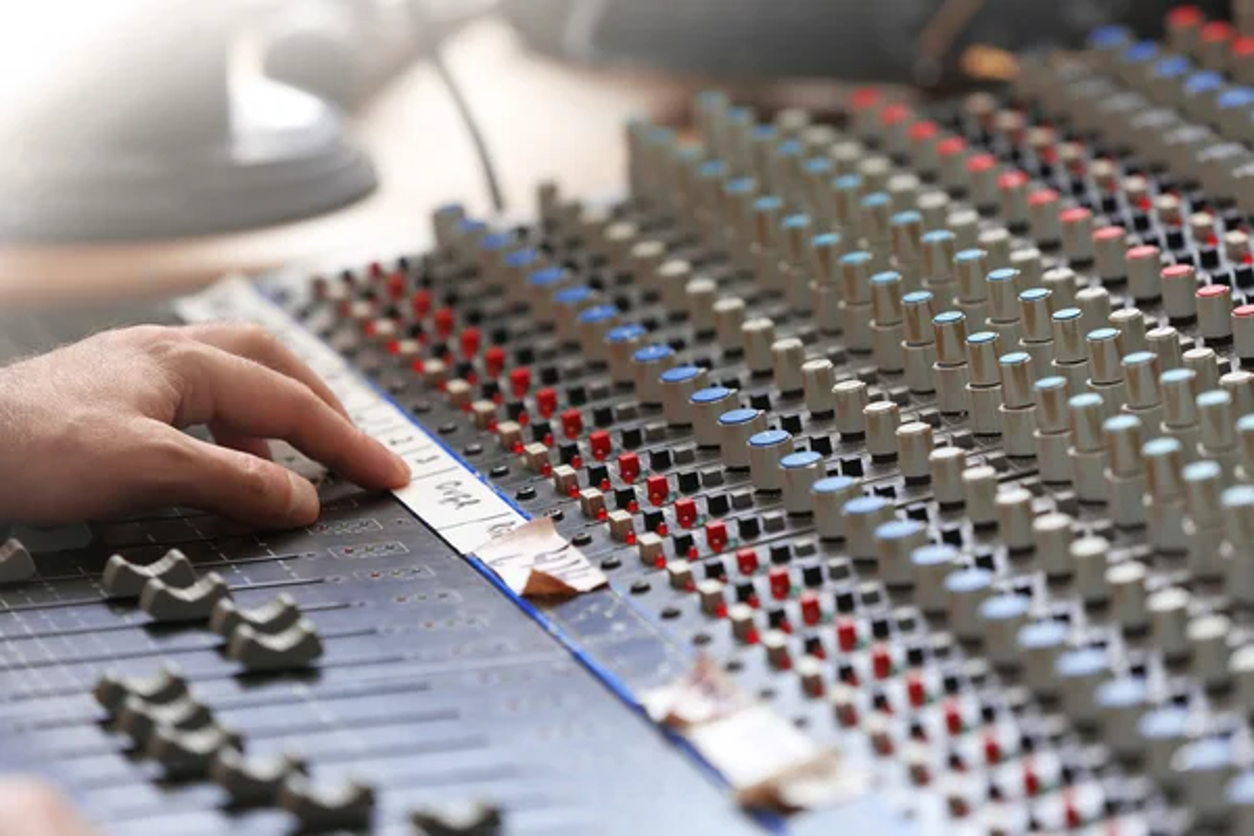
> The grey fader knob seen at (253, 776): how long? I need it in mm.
25
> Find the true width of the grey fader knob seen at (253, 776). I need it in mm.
12
